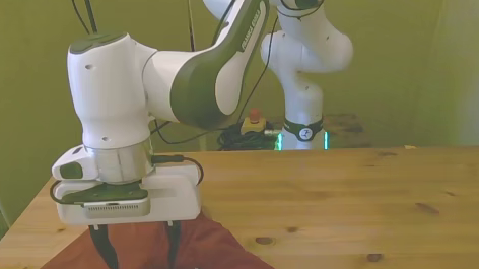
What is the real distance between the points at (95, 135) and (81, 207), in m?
0.124
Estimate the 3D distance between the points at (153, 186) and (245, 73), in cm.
20.1
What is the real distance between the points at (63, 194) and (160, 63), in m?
0.222
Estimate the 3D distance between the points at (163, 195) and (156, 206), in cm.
2.1
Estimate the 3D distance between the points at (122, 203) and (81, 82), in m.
0.175
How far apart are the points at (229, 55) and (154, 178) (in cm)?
19.1
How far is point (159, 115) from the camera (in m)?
0.536
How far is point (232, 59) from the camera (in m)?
0.511
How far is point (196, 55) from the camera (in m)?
0.499
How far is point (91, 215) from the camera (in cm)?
55.8
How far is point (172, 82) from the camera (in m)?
0.492
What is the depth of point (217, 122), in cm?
51.2
